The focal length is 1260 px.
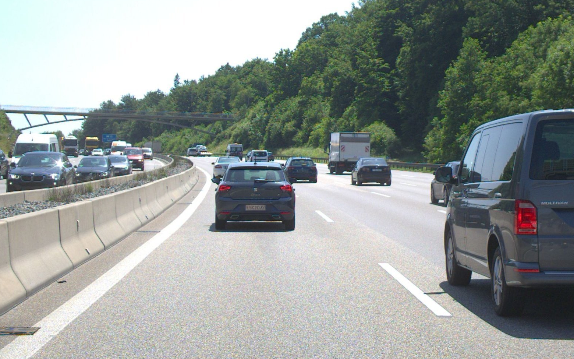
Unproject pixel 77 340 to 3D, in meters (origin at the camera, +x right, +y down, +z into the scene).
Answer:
(-1.76, 1.34, 10.62)

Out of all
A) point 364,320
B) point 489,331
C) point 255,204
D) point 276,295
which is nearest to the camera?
point 489,331

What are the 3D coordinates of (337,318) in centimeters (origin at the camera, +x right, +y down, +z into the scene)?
(49, 133, 1221)

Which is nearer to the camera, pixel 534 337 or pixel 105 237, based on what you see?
pixel 534 337

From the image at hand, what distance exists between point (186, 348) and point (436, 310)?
141 inches

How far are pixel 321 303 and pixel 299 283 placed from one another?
210cm

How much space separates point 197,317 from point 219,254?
7963 millimetres

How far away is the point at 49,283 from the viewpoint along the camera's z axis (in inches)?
564

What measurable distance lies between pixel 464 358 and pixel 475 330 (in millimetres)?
1633

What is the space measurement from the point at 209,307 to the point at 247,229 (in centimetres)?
1385

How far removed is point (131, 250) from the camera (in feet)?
67.8

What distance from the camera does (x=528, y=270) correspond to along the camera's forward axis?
11.2 meters

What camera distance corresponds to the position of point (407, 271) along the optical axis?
1710 cm

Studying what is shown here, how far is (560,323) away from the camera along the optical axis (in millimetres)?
10604

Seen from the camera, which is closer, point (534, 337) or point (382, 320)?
point (534, 337)

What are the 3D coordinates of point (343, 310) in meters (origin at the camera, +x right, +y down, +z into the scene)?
(0.58, 1.32, 12.83)

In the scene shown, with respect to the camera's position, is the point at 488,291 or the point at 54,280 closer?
the point at 488,291

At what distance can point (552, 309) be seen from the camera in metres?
10.5

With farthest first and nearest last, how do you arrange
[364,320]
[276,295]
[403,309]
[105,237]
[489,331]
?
[105,237] → [276,295] → [403,309] → [364,320] → [489,331]

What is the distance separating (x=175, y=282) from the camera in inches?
613

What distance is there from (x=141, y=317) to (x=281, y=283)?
141 inches

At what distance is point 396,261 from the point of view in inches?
742

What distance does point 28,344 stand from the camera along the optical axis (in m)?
10.4
